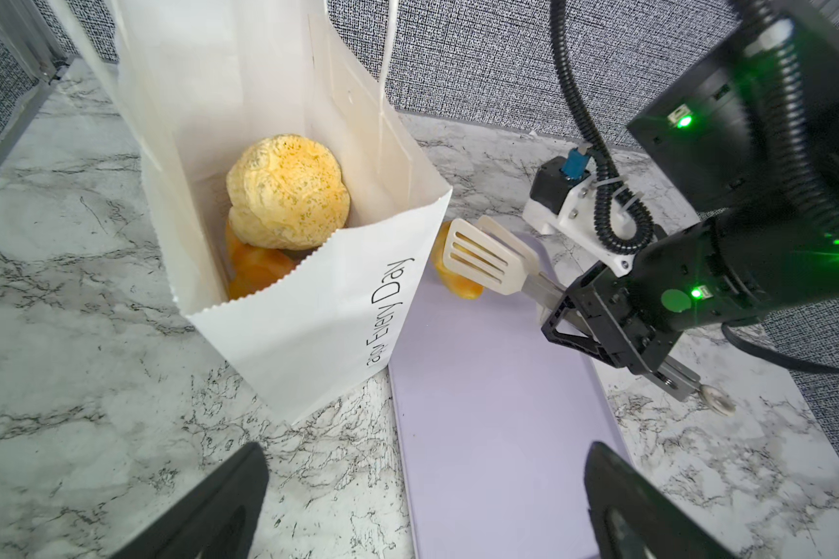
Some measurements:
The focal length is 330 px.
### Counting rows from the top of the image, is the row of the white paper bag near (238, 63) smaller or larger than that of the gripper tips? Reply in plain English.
The row number is smaller for the white paper bag near (238, 63).

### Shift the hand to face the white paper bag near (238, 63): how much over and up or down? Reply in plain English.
Needs 5.3 inches to the left and 4.4 inches up to point at the white paper bag.

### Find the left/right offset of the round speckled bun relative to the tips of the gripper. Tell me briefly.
Close to 3.7 inches to the left.

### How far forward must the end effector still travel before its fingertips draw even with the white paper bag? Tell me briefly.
Roughly 8.7 inches.

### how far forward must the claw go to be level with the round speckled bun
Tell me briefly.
6.9 inches.

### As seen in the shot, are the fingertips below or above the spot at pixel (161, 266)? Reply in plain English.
In the shot, the fingertips are below the spot at pixel (161, 266).

